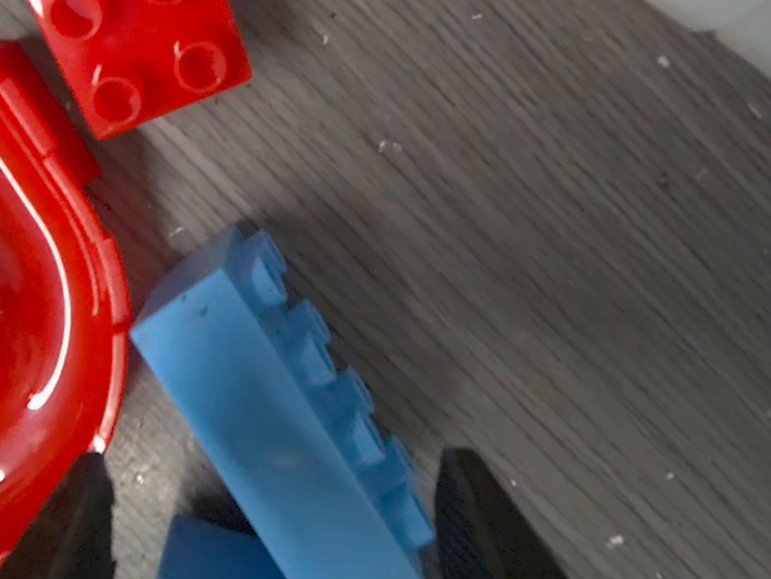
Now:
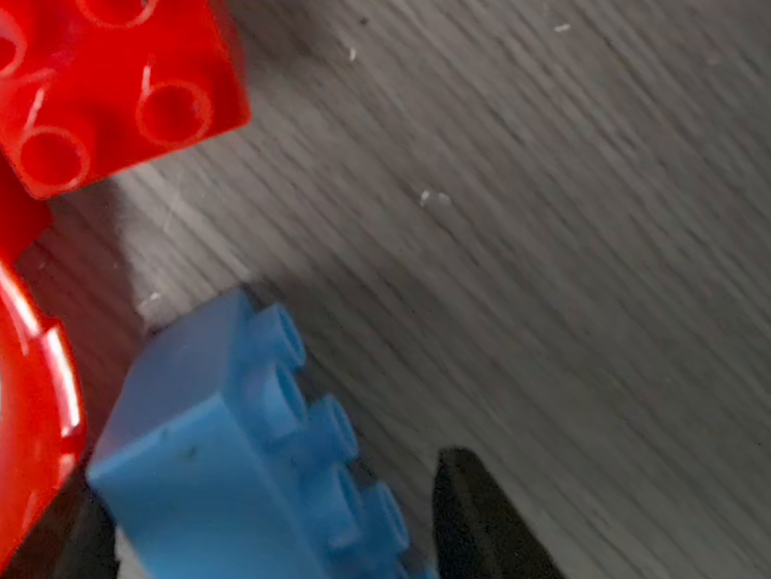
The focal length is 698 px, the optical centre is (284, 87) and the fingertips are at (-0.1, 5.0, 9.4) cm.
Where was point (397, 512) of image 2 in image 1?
[366, 391]
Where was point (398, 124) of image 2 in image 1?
[361, 91]
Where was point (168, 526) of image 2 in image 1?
[187, 369]
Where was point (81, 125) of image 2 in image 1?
[135, 78]
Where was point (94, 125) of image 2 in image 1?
[143, 80]
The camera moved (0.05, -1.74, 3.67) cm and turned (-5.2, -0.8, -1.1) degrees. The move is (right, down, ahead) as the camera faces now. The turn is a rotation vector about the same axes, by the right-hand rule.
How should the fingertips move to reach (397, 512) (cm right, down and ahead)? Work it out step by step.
In image 1: (366, 391)
Lens distortion: small
Without the rotation = (366, 391) rotated by (5.2, 0.8, 1.1) degrees = (368, 320)
Shift in y = 320 - 512 = -192 px
Pixels from centre = 320 - 87 = 233 px
Depth = (focal length × move down - pixels from centre × move ahead) / shift = (698 × (-1.74) - 233 × 3.67) / (-192) = (-1214.52 - 855.11) / (-192) = -2069.63 / (-192) = 10.8 cm
Right of the camera ≈ 1.8 cm
Down from the camera ≈ 6.2 cm
From the fingertips = (right, down, depth) - fingertips = (1.8, 6.2, 10.8) - (-0.1, 5.0, 9.4) = (1.9, 1.2, 1.4) cm
Would closing now pinch that exact spot? maybe
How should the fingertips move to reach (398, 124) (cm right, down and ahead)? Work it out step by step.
In image 1: (361, 91)
Lens distortion: small
Without the rotation = (361, 91) rotated by (5.2, 0.8, 1.1) degrees = (372, 29)
Shift in y = 29 - 124 = -95 px
Pixels from centre = 29 - 87 = -58 px
Depth = (focal length × move down - pixels from centre × move ahead) / shift = (698 × (-1.74) - (-58) × 3.67) / (-95) = (-1214.52 - (-212.86)) / (-95) = -1001.66 / (-95) = 10.5 cm
Right of the camera = (x - centre x) × depth / focal length = (398 - 284) × 10.5 / 698 = 1.7 cm
Down from the camera = (y - centre y) × depth / focal length = (124 - 87) × 10.5 / 698 = 0.6 cm
From the fingertips = (right, down, depth) - fingertips = (1.7, 0.6, 10.5) - (-0.1, 5.0, 9.4) = (1.8, -4.4, 1.1) cm
Would closing now pinch that exact spot? no
